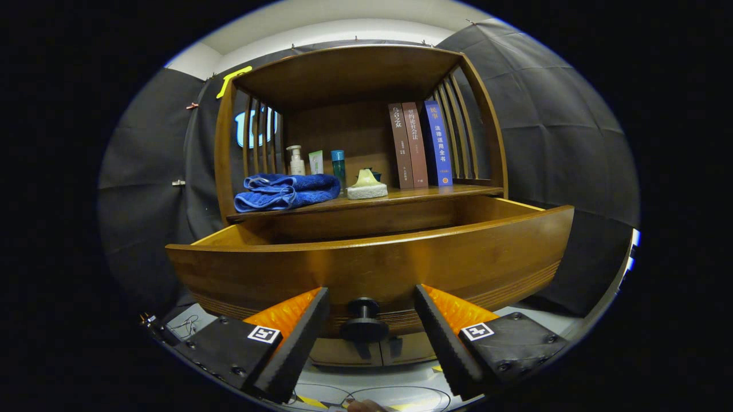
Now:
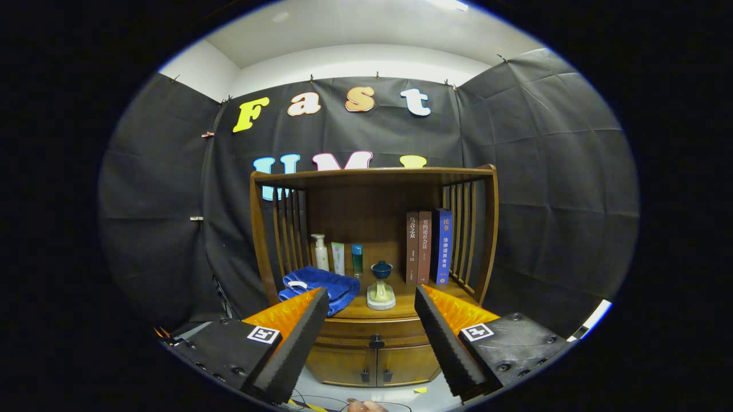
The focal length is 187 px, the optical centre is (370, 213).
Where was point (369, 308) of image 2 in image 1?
[349, 200]
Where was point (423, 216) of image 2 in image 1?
[407, 106]
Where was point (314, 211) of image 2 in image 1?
[291, 132]
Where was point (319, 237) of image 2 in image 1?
[295, 147]
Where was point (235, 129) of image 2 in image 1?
[218, 95]
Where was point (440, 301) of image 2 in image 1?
on the gripper
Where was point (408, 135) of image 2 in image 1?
hidden
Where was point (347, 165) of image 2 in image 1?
hidden
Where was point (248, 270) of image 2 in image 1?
hidden
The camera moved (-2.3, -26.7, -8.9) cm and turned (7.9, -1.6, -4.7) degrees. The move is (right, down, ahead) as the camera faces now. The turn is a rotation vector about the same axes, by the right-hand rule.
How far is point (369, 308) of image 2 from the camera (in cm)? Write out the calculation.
In image 1: (349, 200)
Lens distortion: too large to triangulate
Depth by eye: about 42.9 cm
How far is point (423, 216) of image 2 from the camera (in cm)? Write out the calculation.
In image 1: (407, 106)
Lens distortion: too large to triangulate
Depth by eye: about 54.1 cm
